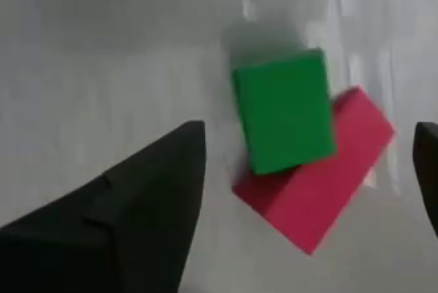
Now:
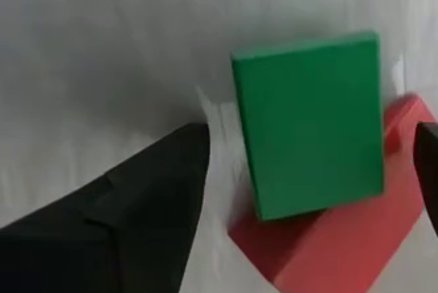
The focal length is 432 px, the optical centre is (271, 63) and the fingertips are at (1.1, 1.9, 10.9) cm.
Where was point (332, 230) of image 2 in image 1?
[305, 179]
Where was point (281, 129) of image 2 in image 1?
[264, 110]
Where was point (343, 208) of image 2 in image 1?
[311, 164]
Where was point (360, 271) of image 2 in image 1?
[325, 204]
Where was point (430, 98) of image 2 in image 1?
[367, 89]
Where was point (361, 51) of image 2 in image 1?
[310, 61]
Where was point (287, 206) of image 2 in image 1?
[273, 164]
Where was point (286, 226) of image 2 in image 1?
[272, 177]
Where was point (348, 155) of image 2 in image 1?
[309, 126]
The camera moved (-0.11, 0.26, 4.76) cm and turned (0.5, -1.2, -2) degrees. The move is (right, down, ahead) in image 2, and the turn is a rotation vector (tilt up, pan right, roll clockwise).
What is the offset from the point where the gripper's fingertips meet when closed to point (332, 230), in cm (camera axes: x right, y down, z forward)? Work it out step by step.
Match in image 1: (305, 179)
Lens distortion: small
Corrected for the turn = (305, 179) rotated by (-0.5, 1.2, 2) degrees = (310, 185)
Shift in y = 185 - 230 = -45 px
Pixels from centre = 185 - 63 = 122 px
Depth = (focal length × move down - pixels from centre × move ahead) / shift = (432 × 0.26 - 122 × 4.76) / (-45) = (112.32 - 580.72) / (-45) = -468.4 / (-45) = 10.4 cm
Right of the camera = (x - centre x) × depth / focal length = (332 - 271) × 10.4 / 432 = 1.5 cm
Down from the camera = (y - centre y) × depth / focal length = (230 - 63) × 10.4 / 432 = 4.0 cm
Offset = (right, down, depth) - fingertips = (1.5, 4.0, 10.4) - (1.1, 1.9, 10.9) = (0.4, 2.1, -0.5) cm
Is that point where the fingertips would close? no
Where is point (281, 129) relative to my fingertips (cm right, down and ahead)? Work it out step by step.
Match in image 1: (264, 110)
Lens distortion: small
Corrected for the turn = (264, 110) rotated by (-0.5, 1.2, 2) degrees = (271, 114)
Shift in y = 114 - 129 = -15 px
Pixels from centre = 114 - 63 = 51 px
Depth = (focal length × move down - pixels from centre × move ahead) / shift = (432 × 0.26 - 51 × 4.76) / (-15) = (112.32 - 242.76) / (-15) = -130.44 / (-15) = 8.7 cm
Right of the camera = (x - centre x) × depth / focal length = (281 - 271) × 8.7 / 432 = 0.2 cm
Down from the camera = (y - centre y) × depth / focal length = (129 - 63) × 8.7 / 432 = 1.3 cm
Offset = (right, down, depth) - fingertips = (0.2, 1.3, 8.7) - (1.1, 1.9, 10.9) = (-0.9, -0.6, -2.2) cm
Is that point where the fingertips would close? maybe
